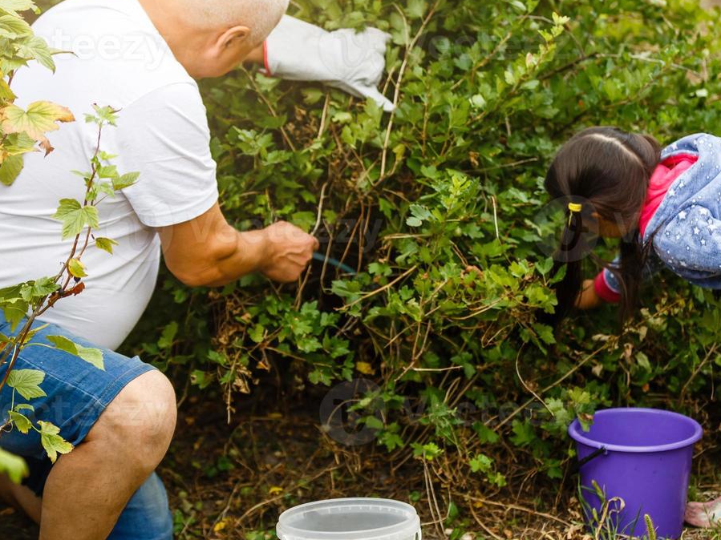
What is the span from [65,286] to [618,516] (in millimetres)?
1468

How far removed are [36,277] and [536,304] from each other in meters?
1.17

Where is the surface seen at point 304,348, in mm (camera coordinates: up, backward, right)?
(-197, -2700, -141)

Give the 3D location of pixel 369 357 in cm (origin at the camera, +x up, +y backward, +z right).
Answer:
(-24, -293, 2)

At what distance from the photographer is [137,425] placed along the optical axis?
2.27 meters

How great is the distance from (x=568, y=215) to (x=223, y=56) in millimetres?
932

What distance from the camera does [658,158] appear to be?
2579mm

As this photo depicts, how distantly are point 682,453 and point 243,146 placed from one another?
1.35 meters

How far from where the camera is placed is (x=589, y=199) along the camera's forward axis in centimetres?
253

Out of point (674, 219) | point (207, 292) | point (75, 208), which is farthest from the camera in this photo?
point (207, 292)

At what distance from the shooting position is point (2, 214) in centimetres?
238

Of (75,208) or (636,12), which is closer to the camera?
(75,208)

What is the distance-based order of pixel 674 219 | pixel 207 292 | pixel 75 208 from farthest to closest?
pixel 207 292, pixel 674 219, pixel 75 208

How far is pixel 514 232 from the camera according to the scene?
275 centimetres

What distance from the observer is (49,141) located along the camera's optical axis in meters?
2.28

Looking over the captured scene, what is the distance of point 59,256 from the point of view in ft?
7.72

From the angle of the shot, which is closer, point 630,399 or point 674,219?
point 674,219

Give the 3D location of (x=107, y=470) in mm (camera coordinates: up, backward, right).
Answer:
(-422, -2271, -530)

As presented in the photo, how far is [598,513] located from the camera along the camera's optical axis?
270cm

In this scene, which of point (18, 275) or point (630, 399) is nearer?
point (18, 275)

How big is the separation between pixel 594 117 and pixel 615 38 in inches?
18.5

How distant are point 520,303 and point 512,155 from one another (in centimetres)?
49

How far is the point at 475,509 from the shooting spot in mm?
2858
